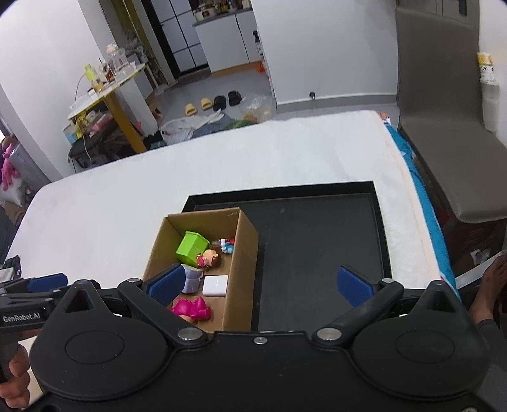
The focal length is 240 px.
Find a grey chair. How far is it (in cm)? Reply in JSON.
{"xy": [444, 120], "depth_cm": 59.2}
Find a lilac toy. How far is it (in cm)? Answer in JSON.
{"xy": [191, 280], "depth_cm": 38.5}
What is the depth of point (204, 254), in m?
0.409
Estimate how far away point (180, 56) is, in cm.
274.5
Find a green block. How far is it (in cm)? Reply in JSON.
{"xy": [190, 247], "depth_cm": 40.9}
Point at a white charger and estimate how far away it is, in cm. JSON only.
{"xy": [216, 286], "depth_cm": 38.1}
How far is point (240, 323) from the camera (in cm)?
30.6
